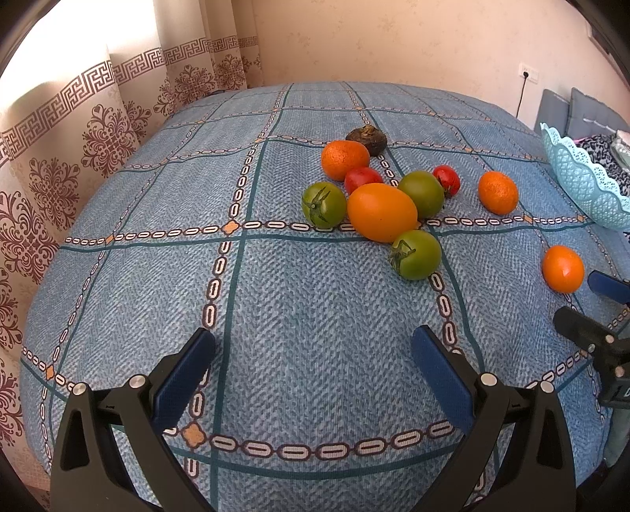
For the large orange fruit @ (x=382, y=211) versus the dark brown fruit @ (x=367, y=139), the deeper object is the dark brown fruit.
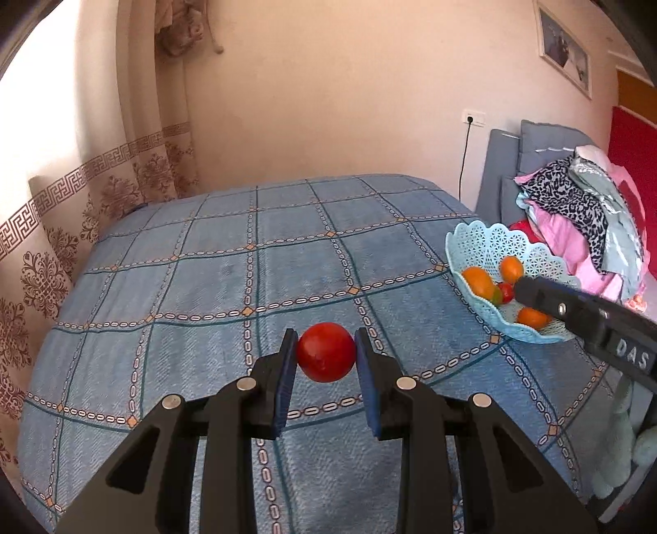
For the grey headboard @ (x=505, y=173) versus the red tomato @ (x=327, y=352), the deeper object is the grey headboard.
